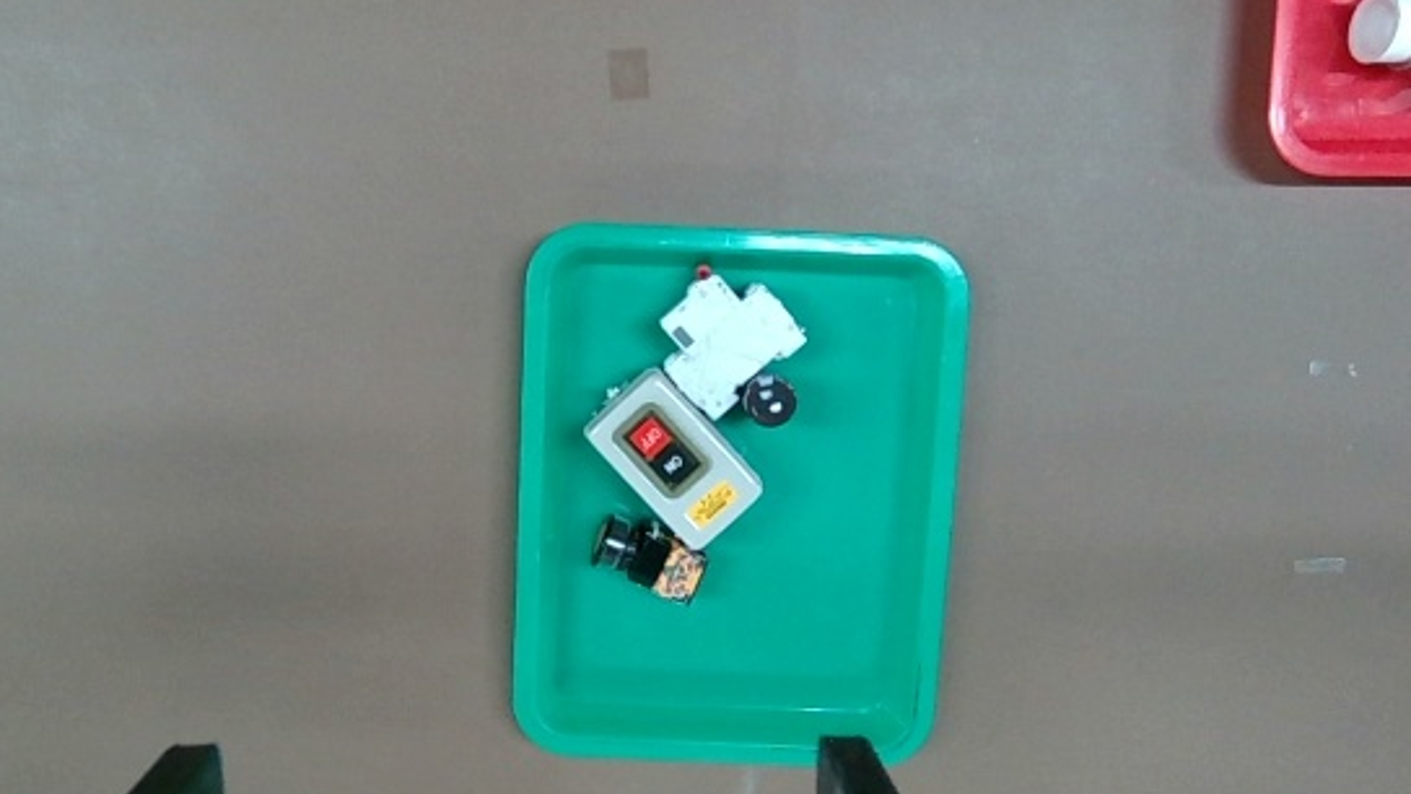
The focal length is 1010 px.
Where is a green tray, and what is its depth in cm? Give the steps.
Pixel: (807, 639)
Opposite edges: (728, 758), (750, 232)
Apparent span = √((750 − 728)² + (758 − 232)²) = 526 px
Actual span ≈ 32.6 cm
Depth = focal length × actual span / apparent span = 1010 × 32.6 / 526 = 62.6 cm
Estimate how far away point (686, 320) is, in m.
0.589
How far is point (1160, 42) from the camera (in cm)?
60.0
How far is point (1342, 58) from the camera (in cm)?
60.0
